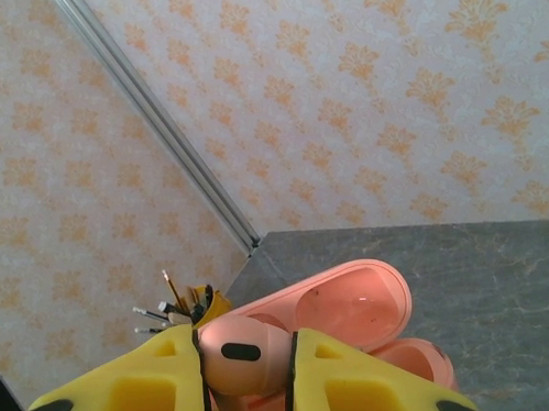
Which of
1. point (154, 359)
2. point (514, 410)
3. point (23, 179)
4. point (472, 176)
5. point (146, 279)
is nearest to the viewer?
point (154, 359)

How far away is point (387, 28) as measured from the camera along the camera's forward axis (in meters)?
0.50

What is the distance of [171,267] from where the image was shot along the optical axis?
847mm

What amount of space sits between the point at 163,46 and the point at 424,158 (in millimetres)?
460

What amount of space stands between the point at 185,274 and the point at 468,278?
52.7cm

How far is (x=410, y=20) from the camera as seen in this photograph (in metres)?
0.48

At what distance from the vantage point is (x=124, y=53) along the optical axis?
2.543 ft

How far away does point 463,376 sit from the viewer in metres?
0.47

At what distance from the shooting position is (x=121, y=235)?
777mm

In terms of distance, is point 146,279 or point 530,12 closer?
point 530,12

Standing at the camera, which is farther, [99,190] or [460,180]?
[99,190]

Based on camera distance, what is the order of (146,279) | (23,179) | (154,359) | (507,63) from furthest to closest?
(146,279)
(23,179)
(507,63)
(154,359)

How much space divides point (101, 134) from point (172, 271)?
296 mm

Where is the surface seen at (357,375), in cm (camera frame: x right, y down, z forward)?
(1.4, 2.8, 7.2)

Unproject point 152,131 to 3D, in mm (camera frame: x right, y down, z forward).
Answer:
(-242, -147, 836)

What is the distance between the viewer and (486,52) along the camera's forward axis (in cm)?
47.0

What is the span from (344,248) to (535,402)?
0.37 m

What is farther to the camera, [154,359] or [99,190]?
[99,190]

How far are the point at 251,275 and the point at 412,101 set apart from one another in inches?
17.80

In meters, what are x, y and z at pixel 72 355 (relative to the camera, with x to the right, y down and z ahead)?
(-0.336, 0.249, 0.701)

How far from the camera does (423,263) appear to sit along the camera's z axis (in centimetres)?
62.8

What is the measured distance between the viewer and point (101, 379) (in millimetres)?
69

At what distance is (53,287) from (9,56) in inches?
15.02
